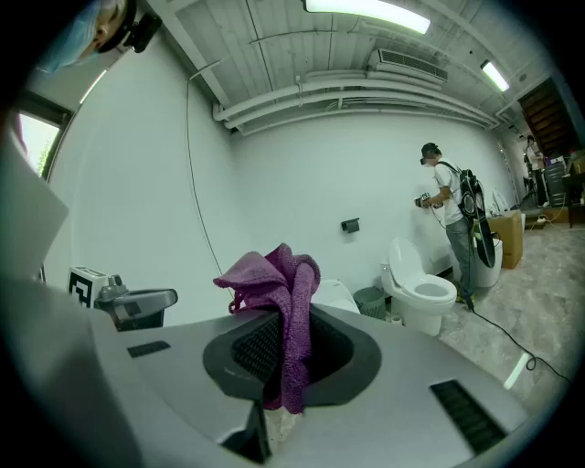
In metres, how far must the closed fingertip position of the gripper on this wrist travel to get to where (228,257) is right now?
1.114

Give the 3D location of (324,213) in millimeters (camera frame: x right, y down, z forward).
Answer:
(315, -228, 1500)

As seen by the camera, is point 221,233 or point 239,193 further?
point 239,193

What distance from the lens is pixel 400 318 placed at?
3.257 ft

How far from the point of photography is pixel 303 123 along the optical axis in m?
1.527

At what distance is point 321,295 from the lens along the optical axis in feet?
3.788

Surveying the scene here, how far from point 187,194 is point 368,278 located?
1.872 meters

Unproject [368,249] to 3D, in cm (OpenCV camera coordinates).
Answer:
(82.8, 17.1, 145.3)

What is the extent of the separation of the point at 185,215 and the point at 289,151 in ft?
4.460

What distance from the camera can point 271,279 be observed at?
0.326ft

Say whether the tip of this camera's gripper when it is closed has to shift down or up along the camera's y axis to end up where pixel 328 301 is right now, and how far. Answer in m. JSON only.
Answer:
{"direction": "down", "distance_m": 0.539}

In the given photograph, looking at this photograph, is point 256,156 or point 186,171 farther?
point 256,156

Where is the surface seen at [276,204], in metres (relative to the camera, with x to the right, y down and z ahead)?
(-0.218, -0.340, 1.547)

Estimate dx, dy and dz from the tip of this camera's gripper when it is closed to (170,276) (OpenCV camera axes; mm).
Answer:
(-604, 155, 416)

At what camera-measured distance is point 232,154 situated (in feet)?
5.258

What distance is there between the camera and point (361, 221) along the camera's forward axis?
1.462m

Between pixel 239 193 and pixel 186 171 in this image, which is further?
pixel 239 193

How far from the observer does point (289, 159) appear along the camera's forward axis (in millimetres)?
1538

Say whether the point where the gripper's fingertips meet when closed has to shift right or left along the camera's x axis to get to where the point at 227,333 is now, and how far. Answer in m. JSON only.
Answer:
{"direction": "left", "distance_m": 0.031}

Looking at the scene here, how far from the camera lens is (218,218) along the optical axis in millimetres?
1070

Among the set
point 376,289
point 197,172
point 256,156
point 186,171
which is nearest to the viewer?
point 186,171

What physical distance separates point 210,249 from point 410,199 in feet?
7.116

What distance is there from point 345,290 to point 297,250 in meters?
0.656

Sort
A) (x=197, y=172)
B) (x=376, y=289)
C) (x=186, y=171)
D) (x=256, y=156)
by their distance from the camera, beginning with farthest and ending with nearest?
(x=256, y=156) → (x=376, y=289) → (x=197, y=172) → (x=186, y=171)

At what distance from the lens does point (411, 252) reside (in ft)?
3.575

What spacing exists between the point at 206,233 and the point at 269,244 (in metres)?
0.771

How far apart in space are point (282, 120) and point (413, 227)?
6.963 ft
